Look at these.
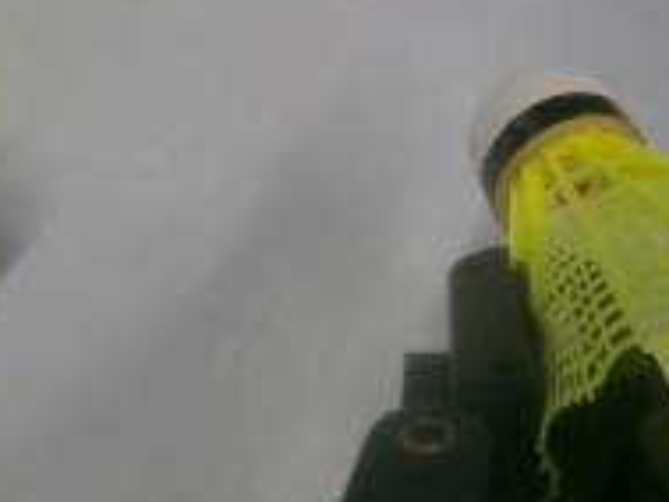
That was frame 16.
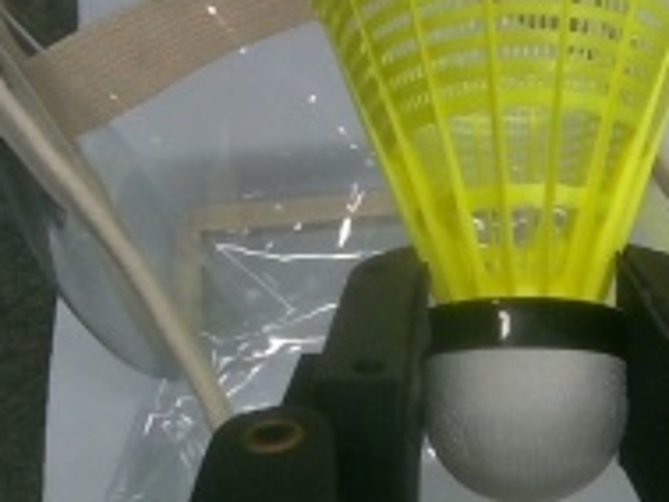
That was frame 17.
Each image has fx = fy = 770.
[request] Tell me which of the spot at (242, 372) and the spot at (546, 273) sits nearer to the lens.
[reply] The spot at (546, 273).
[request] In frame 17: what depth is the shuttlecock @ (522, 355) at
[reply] 8.9 centimeters.
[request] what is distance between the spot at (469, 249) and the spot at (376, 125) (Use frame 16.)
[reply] 3.6 centimeters.
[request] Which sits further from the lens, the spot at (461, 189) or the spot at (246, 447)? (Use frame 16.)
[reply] The spot at (461, 189).
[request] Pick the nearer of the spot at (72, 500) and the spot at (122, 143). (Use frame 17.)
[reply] The spot at (72, 500).
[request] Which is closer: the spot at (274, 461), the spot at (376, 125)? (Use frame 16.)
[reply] The spot at (274, 461).
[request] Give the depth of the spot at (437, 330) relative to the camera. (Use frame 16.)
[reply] 15.9 centimeters.
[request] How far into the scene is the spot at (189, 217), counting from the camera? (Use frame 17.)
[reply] 31.9 centimeters.
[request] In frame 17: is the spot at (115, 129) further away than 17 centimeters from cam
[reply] Yes.
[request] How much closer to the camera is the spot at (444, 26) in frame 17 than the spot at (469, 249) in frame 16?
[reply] 7.7 centimeters.
